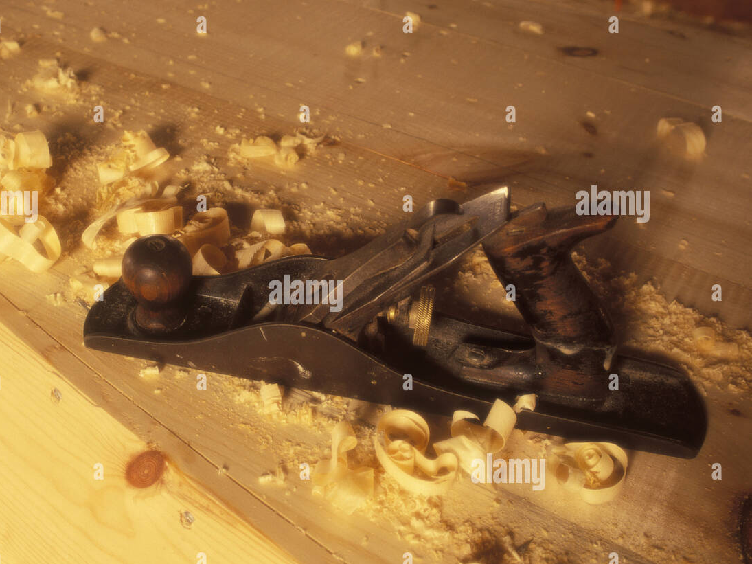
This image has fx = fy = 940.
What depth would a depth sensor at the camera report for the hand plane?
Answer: Around 20.4 inches.
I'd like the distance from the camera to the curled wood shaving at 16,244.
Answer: Estimated at 23.2 inches.
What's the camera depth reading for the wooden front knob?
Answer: Depth: 20.0 inches.
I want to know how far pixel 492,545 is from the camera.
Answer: 18.7 inches or so.
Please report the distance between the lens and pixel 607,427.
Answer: The depth is 19.5 inches.
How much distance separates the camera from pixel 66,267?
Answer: Depth: 23.8 inches.
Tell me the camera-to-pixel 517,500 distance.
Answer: 19.4 inches, roughly.
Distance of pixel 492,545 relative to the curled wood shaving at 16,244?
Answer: It comes to 13.4 inches.
